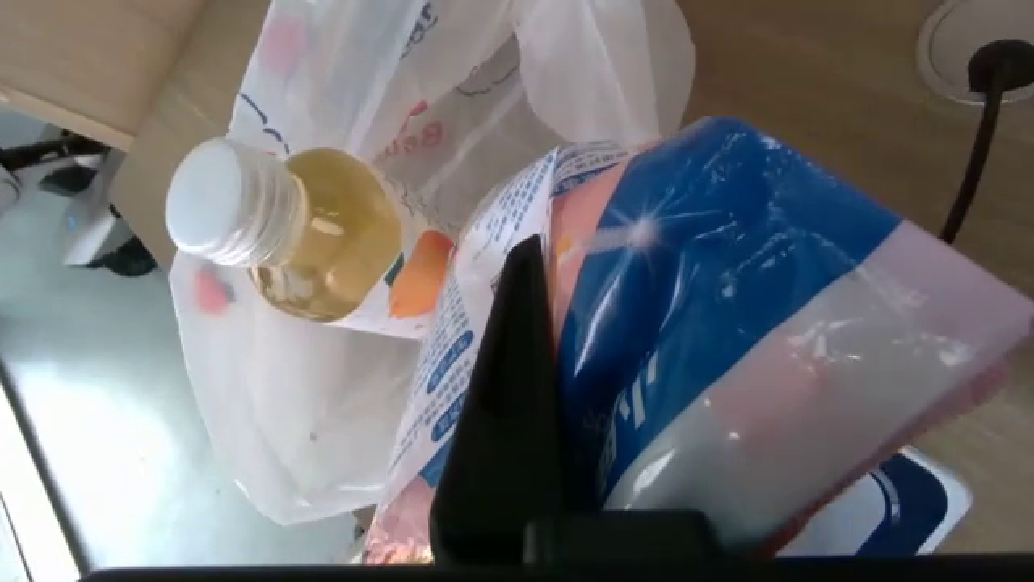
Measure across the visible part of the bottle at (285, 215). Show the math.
Actual size ≈ 7.6 cm
Opposite edges: (188, 157), (385, 274)
Apparent size = √((385 − 188)² + (274 − 157)²) = 229 px
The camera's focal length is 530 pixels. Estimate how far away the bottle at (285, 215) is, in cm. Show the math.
Depth = focal length × actual size / apparent size = 530 × 7.6 / 229 = 17.6 cm
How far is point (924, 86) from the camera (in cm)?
23.5
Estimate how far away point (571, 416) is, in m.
0.089
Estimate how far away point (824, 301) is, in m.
0.065
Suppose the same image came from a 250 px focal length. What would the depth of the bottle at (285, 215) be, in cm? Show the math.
Depth = focal length × actual size / apparent size = 250 × 7.6 / 229 = 8.3 cm
